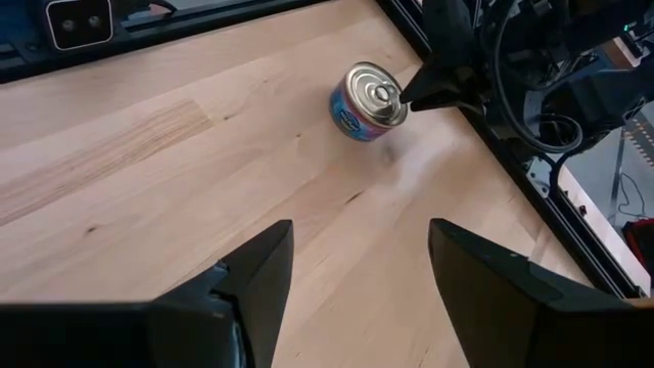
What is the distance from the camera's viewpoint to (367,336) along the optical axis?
309 millimetres

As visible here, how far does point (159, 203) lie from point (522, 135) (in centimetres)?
31.9

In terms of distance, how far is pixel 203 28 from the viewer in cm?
35.5

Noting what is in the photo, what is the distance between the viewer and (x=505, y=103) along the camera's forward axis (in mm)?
288

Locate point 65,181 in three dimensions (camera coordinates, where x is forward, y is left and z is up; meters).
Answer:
(0.236, 0.186, 0.001)

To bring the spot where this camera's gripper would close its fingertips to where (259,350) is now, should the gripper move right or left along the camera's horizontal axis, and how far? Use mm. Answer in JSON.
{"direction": "left", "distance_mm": 26}

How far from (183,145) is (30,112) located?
106 millimetres

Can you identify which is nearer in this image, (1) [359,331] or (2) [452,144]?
(1) [359,331]

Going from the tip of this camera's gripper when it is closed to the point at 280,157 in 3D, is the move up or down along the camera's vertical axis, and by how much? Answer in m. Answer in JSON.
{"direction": "up", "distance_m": 0.044}

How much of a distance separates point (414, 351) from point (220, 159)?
0.264m

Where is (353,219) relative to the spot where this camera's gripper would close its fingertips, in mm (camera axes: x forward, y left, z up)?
(243, -18, -19)

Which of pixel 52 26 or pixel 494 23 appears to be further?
pixel 494 23

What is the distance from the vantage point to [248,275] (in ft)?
0.231

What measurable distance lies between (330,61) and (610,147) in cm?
381.9

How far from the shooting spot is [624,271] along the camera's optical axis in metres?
0.573

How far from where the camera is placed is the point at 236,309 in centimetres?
6.2

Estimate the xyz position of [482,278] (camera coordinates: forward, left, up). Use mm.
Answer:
(75, -35, -21)

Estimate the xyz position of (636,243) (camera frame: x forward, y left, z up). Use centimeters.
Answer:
(249.9, -235.6, -45.7)

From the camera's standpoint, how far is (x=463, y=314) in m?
0.084

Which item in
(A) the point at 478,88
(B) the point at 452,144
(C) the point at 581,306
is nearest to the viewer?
(C) the point at 581,306

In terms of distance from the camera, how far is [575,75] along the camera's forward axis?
42.9 centimetres

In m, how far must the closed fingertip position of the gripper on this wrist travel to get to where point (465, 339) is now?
0.041

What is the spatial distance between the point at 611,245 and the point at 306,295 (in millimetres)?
626

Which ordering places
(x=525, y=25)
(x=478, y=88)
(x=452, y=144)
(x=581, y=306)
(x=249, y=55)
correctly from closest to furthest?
1. (x=581, y=306)
2. (x=525, y=25)
3. (x=478, y=88)
4. (x=249, y=55)
5. (x=452, y=144)

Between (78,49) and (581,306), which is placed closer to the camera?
(581,306)

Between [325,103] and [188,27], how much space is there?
0.543 feet

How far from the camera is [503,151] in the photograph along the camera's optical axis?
53.3cm
